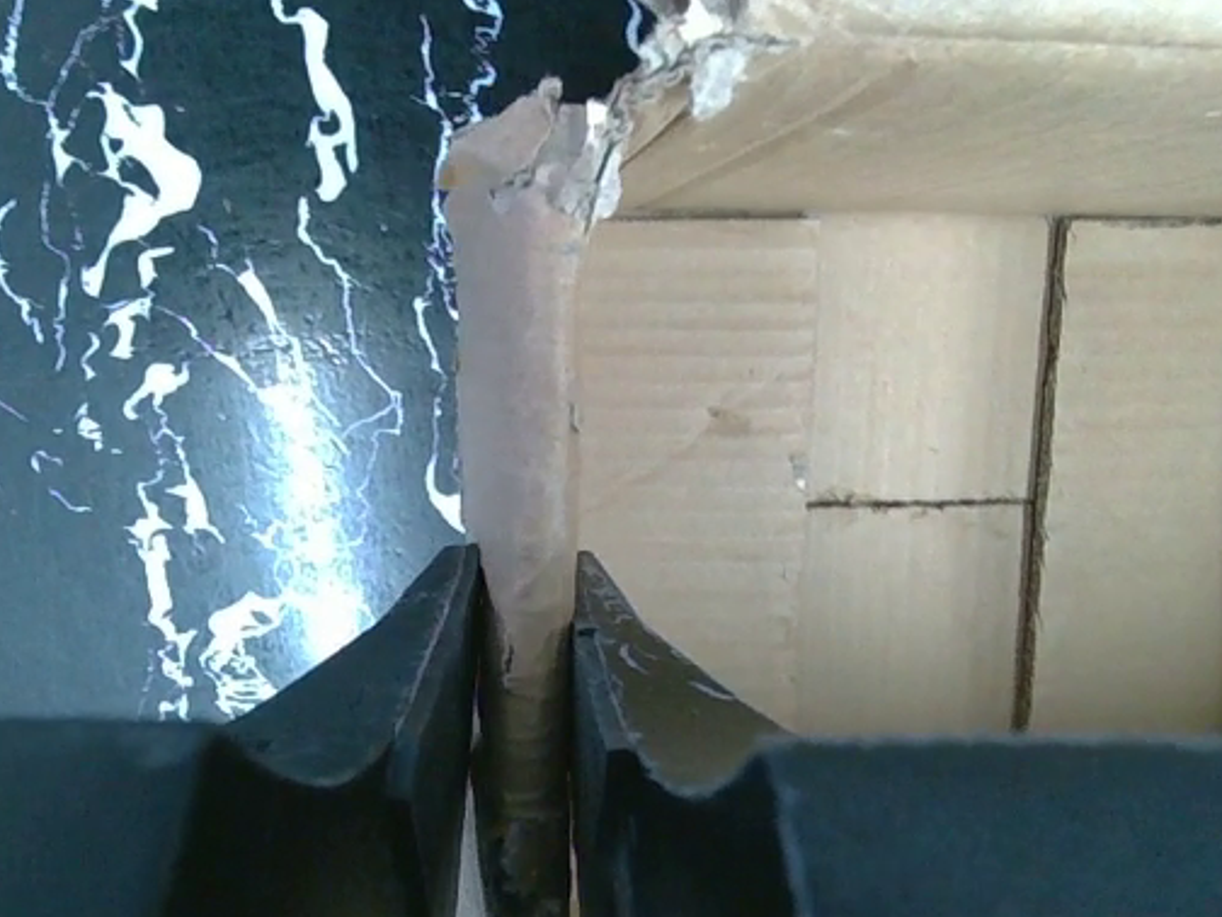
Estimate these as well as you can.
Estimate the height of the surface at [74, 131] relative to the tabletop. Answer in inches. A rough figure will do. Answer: 0 inches
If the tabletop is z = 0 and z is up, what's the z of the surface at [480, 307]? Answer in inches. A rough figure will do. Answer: 7 inches
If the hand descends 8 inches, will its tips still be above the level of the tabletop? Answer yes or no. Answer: No
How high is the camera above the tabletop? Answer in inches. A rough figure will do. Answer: 11 inches
